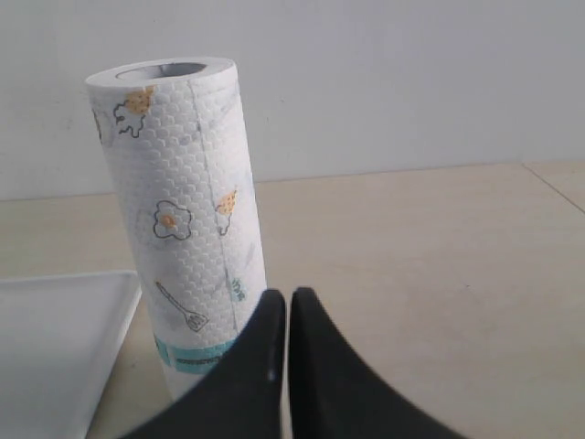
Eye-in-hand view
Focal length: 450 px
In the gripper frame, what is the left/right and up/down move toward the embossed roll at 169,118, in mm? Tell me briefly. Go 58 millimetres to the left and 32 millimetres up.
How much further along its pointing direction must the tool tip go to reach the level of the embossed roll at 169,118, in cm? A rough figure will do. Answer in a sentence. The forward offset of the embossed roll at 169,118 from the gripper's fingertips along the tool axis is 12 centimetres.
